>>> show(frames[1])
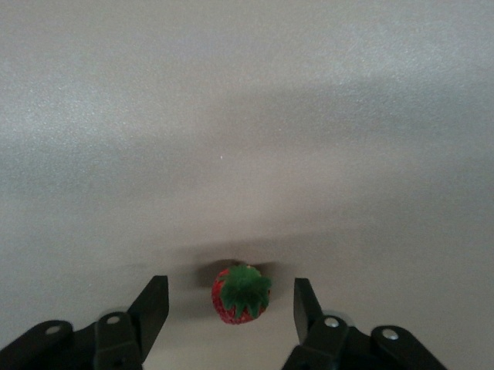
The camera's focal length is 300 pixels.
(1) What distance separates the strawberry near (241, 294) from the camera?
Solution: 0.154 m
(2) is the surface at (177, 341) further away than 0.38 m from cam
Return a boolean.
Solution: false
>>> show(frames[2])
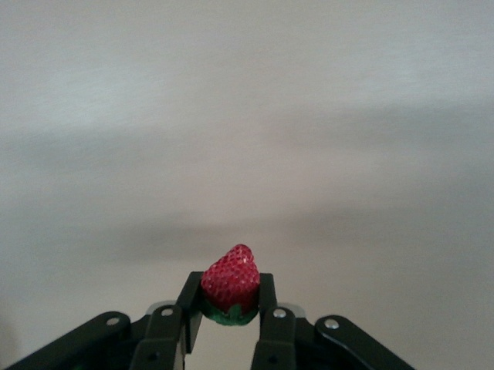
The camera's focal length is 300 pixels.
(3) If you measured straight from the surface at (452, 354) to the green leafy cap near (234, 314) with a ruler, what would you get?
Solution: 0.274 m
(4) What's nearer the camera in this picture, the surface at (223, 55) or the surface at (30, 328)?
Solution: the surface at (223, 55)
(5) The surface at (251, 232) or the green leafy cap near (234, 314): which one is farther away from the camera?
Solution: the surface at (251, 232)
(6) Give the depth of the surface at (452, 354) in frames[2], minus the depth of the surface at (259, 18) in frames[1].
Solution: 0.145 m
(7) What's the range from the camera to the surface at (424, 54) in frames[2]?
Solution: 0.222 m
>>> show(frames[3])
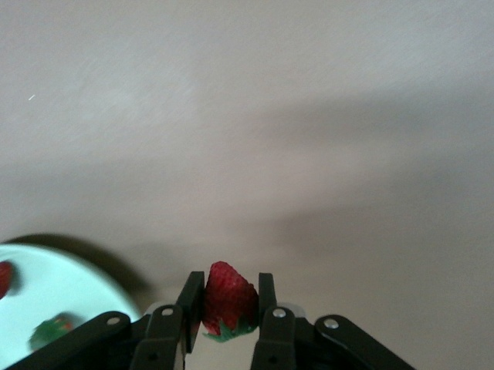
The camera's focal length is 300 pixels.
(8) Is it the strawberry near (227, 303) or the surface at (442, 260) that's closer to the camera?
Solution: the strawberry near (227, 303)
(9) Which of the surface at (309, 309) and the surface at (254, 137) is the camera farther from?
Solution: the surface at (309, 309)
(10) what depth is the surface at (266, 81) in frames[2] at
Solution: 0.230 m
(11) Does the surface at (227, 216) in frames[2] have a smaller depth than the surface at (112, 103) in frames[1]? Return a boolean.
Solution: false
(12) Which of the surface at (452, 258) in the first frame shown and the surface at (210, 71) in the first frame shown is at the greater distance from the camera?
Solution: the surface at (452, 258) in the first frame shown
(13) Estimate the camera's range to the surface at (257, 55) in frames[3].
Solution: 0.208 m
